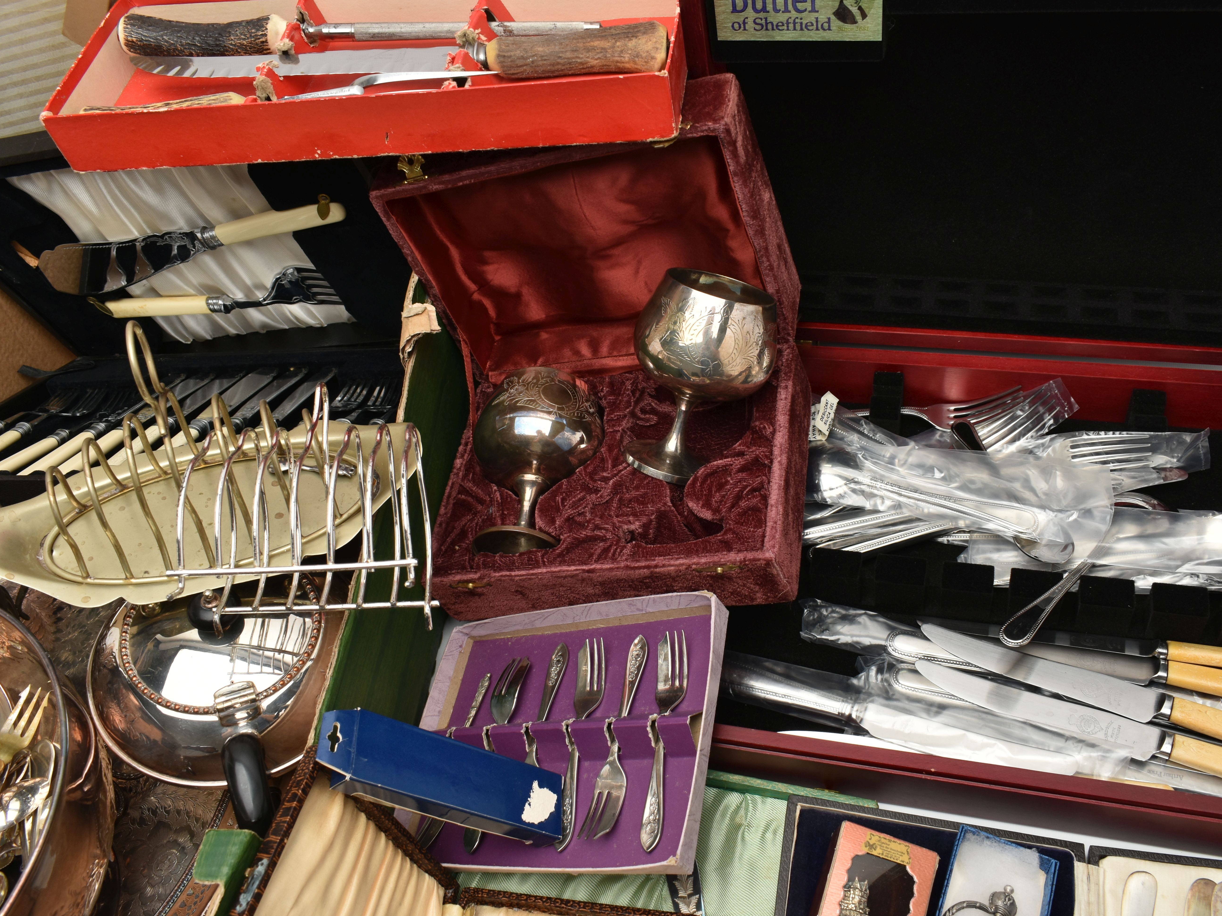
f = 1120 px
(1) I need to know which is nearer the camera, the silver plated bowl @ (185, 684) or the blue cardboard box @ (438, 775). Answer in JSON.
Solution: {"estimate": "blue cardboard box"}
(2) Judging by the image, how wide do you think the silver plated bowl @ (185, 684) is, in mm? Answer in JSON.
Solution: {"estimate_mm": 136}
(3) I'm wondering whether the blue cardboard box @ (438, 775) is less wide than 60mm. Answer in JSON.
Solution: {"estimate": true}
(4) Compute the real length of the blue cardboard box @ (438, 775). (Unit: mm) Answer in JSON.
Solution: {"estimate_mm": 120}
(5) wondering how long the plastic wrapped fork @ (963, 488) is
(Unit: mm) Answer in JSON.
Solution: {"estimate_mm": 196}
